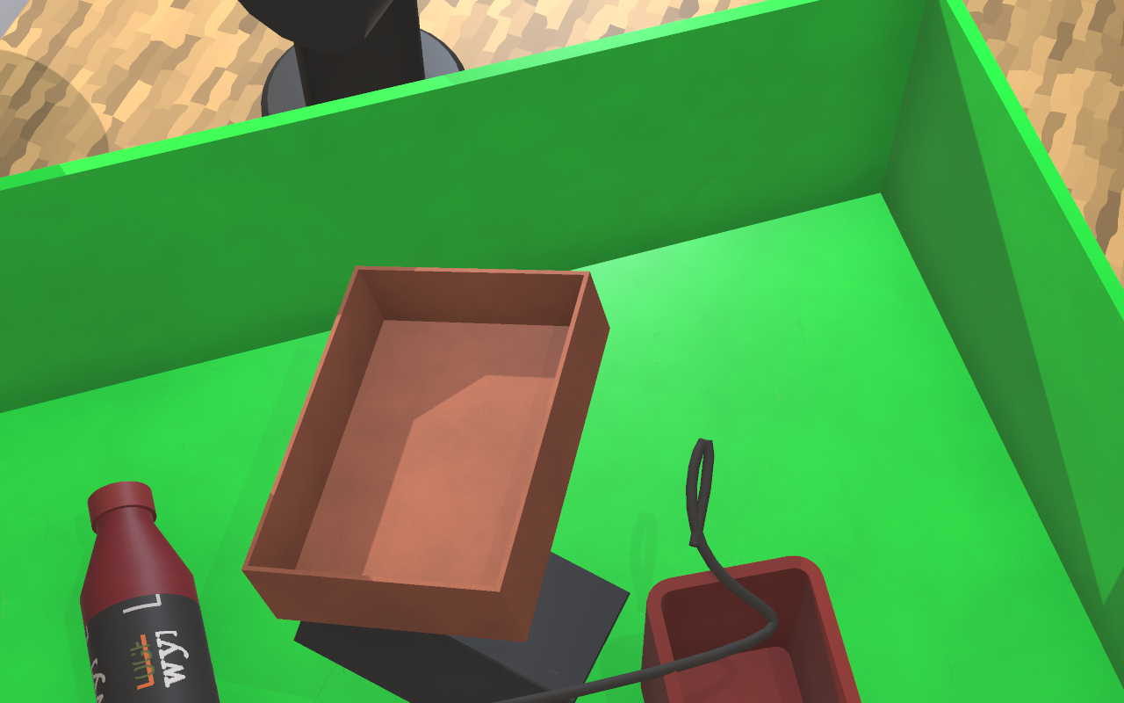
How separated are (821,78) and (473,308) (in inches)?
8.35

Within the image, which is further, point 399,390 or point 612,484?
point 612,484

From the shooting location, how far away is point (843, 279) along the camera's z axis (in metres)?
0.952

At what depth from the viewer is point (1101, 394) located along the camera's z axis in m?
0.776

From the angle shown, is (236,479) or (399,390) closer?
(399,390)

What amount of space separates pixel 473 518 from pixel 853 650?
0.671ft

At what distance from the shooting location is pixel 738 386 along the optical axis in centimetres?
91.8

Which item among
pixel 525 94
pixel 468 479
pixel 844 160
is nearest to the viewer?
pixel 468 479

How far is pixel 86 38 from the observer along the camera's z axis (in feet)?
3.439

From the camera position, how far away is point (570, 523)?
878 millimetres

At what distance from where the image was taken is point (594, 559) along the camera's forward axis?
0.868m

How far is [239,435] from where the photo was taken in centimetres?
90.5

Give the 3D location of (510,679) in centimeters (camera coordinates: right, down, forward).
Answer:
(-2.1, 13.6, 75.4)

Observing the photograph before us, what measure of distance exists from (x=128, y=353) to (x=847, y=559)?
366 millimetres

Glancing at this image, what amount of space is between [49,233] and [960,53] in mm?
419

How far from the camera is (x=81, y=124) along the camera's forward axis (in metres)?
1.014

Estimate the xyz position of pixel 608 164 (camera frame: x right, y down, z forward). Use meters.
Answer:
(0.023, -0.091, 0.889)
